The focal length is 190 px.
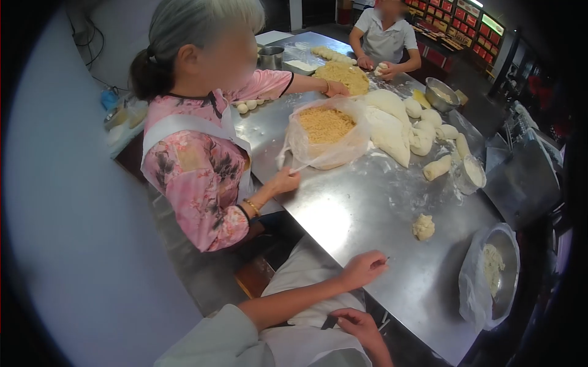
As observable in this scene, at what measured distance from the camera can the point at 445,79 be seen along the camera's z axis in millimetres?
1770

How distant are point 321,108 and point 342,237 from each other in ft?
1.65

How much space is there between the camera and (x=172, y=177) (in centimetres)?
28.2

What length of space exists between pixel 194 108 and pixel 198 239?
0.28 meters

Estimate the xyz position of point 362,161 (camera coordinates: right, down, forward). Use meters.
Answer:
(0.252, -0.062, 0.628)

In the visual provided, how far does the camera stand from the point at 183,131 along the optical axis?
28.5 centimetres

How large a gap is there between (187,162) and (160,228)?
1.59 metres

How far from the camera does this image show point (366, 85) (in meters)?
0.81

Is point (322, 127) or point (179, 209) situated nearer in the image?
point (179, 209)

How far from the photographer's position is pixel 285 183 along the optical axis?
0.49m

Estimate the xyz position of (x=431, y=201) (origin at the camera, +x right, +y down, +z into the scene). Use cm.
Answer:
(51.5, 8.4, 54.2)

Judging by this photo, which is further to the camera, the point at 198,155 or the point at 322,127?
the point at 322,127

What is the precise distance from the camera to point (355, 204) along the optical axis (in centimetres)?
55.0

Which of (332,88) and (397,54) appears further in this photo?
(397,54)

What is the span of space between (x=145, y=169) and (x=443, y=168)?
96.0cm

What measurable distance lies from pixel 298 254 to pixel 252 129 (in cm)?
50.7

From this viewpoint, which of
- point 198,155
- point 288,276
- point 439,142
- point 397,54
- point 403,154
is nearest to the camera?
point 198,155

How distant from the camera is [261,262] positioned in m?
0.65

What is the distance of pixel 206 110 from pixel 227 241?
0.30m

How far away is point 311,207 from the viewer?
1.805 ft

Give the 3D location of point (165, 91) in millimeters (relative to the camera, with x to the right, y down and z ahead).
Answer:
(-236, -165, 270)

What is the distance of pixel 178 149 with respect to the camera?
274mm

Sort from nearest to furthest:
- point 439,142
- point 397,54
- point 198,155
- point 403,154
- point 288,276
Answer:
point 198,155 < point 288,276 < point 403,154 < point 439,142 < point 397,54
